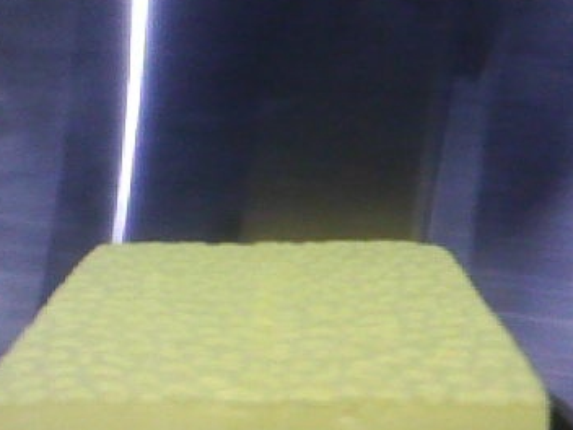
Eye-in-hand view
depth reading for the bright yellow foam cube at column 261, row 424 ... 7.3 cm
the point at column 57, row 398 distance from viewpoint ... 7.3 cm
